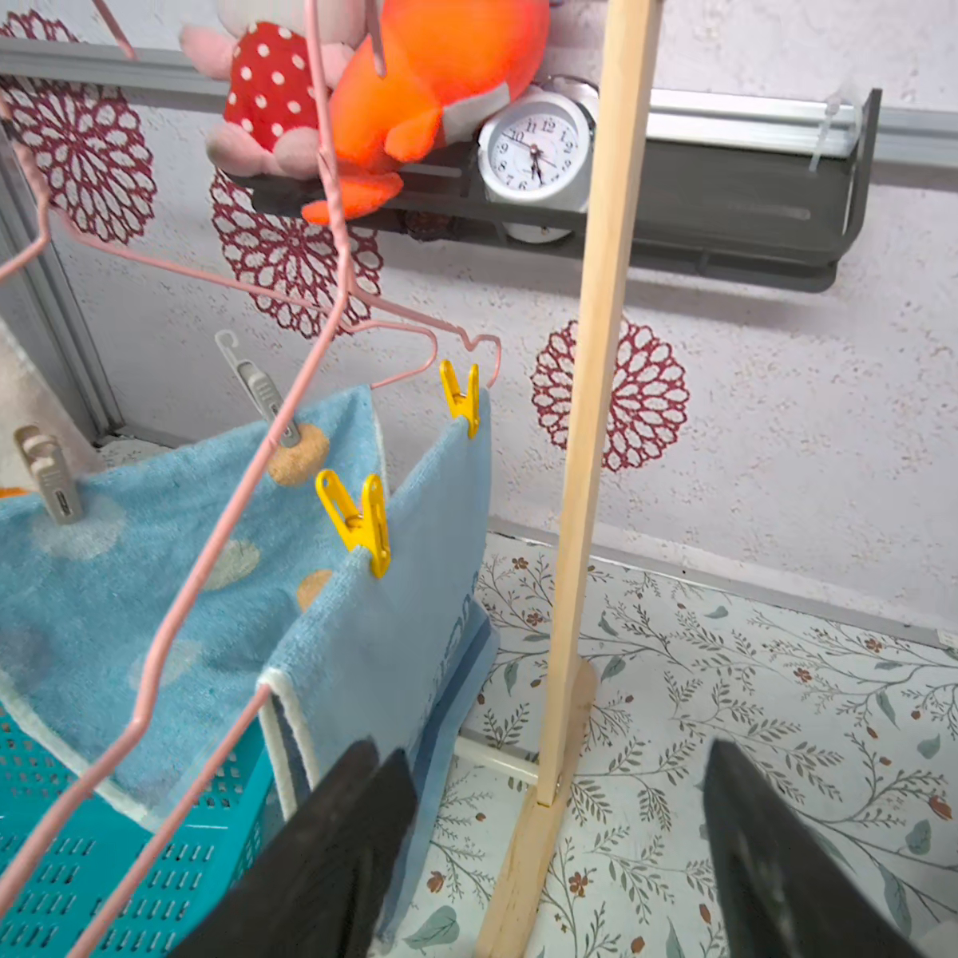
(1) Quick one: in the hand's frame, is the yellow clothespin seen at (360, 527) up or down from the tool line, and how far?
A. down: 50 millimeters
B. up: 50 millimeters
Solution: A.
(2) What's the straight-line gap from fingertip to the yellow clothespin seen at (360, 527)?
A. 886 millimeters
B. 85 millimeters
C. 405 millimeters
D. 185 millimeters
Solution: D.
